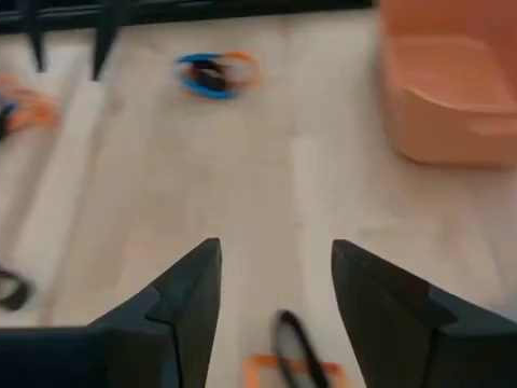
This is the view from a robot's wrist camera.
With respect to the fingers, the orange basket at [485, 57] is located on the right.
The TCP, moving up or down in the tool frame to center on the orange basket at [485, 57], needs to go 2.5 inches up.
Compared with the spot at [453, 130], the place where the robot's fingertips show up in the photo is lower.
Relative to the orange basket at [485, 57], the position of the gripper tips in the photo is lower.
